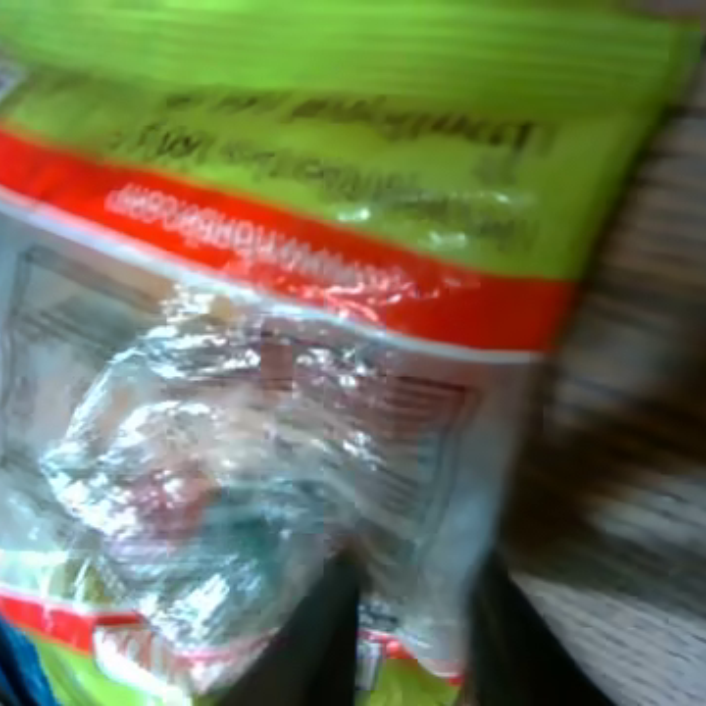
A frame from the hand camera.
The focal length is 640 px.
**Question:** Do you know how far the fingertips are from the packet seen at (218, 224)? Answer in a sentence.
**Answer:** The packet seen at (218, 224) sits 5.9 centimetres from the gripper's fingertips.

